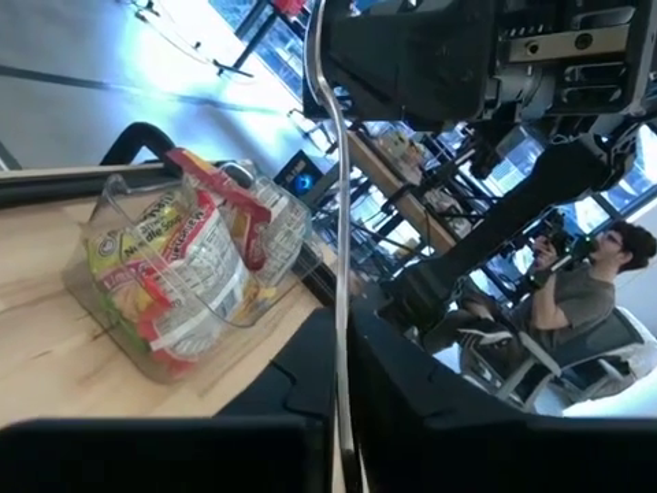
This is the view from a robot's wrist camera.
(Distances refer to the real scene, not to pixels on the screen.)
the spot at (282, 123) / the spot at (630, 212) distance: 3.31 metres.
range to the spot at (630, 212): 3.88 metres.
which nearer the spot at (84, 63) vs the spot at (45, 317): The spot at (45, 317).
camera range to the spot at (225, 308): 0.40 metres.
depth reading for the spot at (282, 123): 4.68 metres.
